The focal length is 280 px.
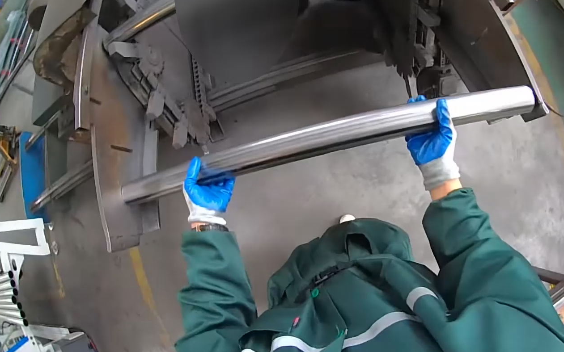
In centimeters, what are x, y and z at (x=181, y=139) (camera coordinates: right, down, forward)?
(-33.0, -11.4, 84.1)

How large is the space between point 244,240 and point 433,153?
44.82 inches

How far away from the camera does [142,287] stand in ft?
4.971

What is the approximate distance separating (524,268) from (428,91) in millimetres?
965

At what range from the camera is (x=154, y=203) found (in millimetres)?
639

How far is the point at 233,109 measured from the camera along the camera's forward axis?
1.522 metres

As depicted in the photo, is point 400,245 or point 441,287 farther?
point 400,245

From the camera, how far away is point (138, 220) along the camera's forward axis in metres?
0.629

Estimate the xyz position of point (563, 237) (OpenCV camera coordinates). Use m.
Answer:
(1.721, 0.405, 1.005)

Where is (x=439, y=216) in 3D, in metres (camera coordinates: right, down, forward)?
(0.254, 0.068, 0.392)

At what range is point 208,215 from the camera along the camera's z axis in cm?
47.3

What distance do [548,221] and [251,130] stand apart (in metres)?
1.896

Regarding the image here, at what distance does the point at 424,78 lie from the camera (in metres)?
0.968

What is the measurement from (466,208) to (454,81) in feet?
2.685

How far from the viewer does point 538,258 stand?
3.470 ft

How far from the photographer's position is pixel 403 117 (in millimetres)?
431

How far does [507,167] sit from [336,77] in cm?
113.2

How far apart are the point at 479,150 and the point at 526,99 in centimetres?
110.8

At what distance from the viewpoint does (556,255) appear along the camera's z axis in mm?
1004
